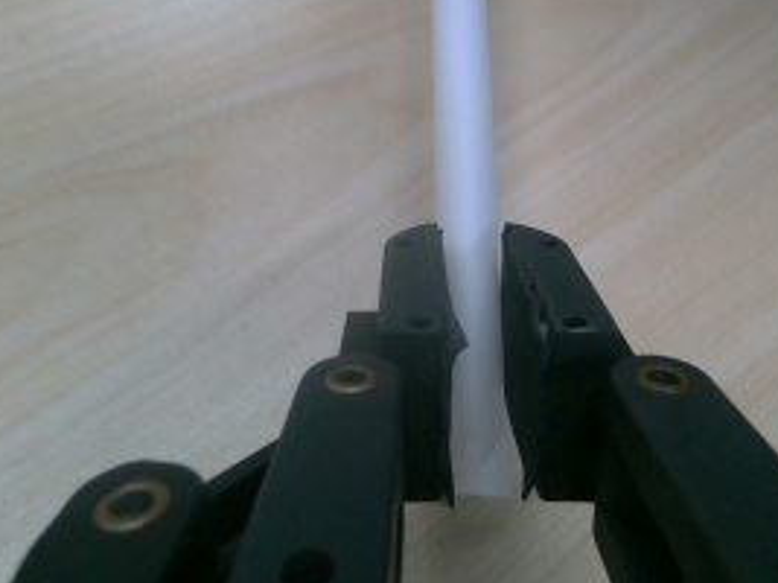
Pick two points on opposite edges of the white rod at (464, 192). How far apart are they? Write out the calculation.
Physical span ≈ 1.1 cm
Edges: (437, 194), (492, 191)
Span in the image = √((492 - 437)² + (194 - 191)²) = 55 px
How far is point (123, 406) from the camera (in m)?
0.118
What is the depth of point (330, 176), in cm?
14.7
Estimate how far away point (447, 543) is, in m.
0.114
